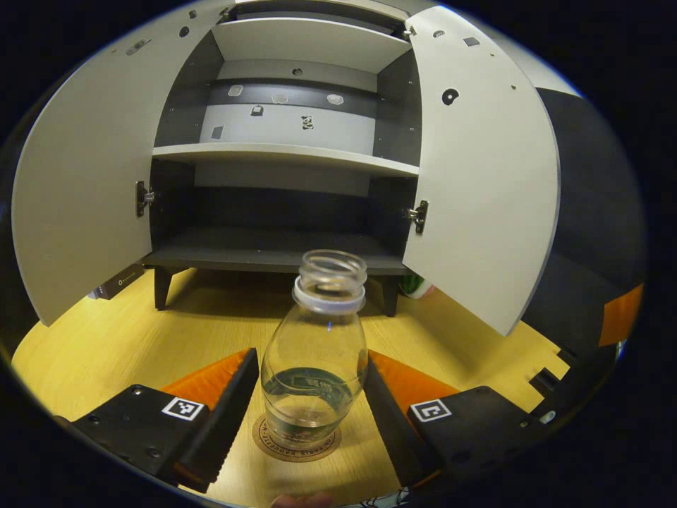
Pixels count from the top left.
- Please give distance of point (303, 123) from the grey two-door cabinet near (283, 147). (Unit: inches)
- 12.6 in
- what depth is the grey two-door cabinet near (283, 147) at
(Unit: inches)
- 11.2 in
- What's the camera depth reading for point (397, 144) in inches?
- 17.7 in
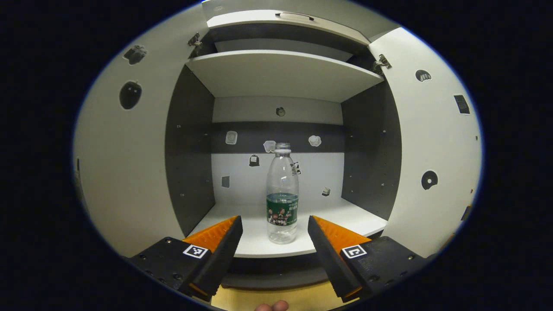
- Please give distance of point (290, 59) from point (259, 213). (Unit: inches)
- 18.7 in
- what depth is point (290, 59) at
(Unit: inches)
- 8.9 in
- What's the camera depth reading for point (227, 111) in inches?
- 16.8 in
